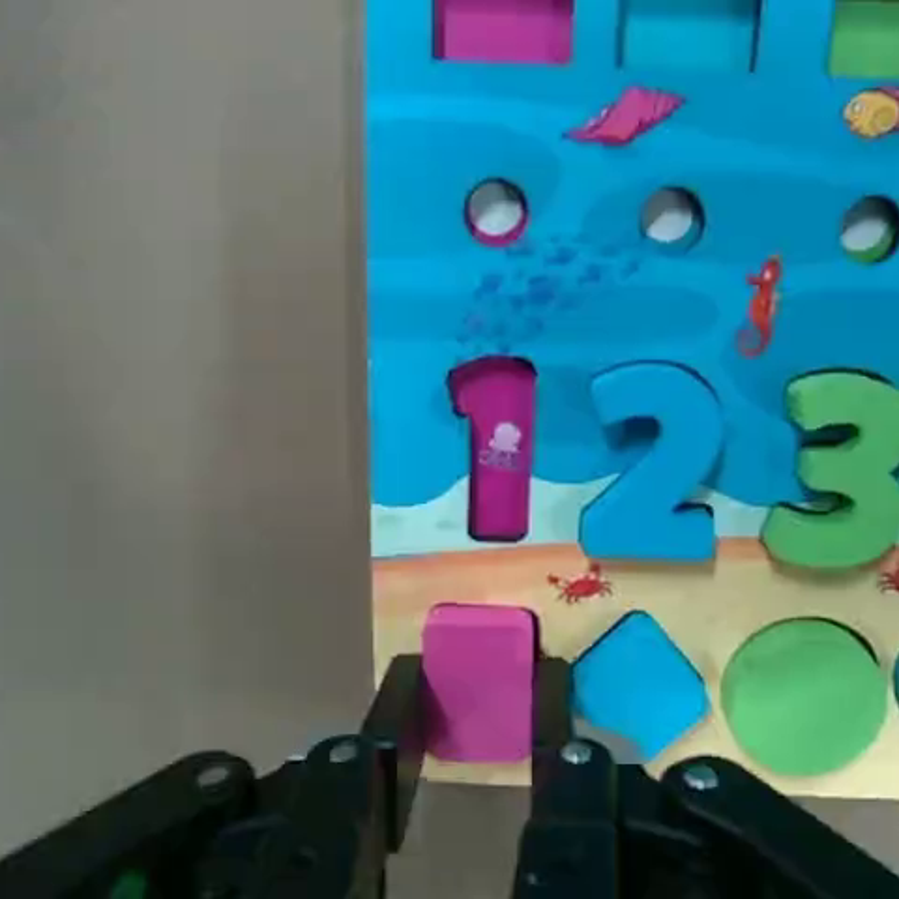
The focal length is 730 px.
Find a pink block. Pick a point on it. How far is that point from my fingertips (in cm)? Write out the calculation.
Where the fingertips would meet: at (481, 695), depth ≈ 15.6 cm
Pink block: at (478, 684), depth ≈ 14.9 cm
Forward = object depth - fingertip depth = 14.9 - 15.6 = -0.7 cm
Right of the fingertips ≈ 0.0 cm
Down from the fingertips ≈ -0.4 cm
Total distance = √(forward² + right² + down²) = √((-0.7)² + 0.0² + (-0.4)²) = 0.8 cm
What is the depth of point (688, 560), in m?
0.150
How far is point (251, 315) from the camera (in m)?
0.145
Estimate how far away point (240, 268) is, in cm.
14.2
